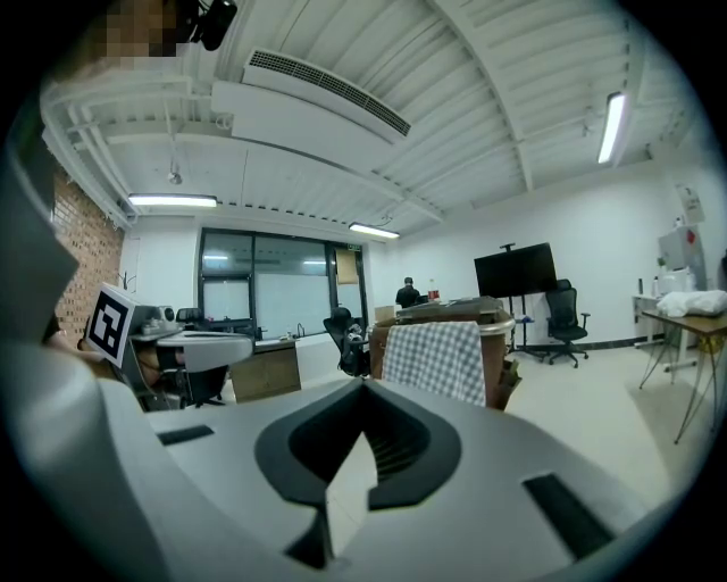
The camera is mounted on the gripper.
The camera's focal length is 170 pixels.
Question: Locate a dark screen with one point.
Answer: x=514, y=274

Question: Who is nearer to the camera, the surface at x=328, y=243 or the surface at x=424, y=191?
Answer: The nearer one is the surface at x=424, y=191.

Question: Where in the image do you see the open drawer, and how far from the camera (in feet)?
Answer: I can't spot any open drawer.

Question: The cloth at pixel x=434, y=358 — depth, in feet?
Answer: It's about 1.2 ft away.

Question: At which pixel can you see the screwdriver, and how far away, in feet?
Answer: I can't find the screwdriver in this picture.

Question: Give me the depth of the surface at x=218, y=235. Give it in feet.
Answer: 8.6 ft, roughly.

